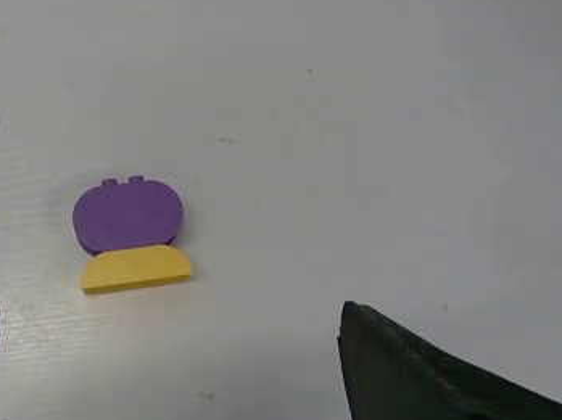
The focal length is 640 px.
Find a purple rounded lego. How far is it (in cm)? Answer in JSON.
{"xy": [137, 213], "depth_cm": 36.1}
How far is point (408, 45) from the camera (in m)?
0.438
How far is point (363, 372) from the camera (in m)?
0.128
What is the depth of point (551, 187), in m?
0.431
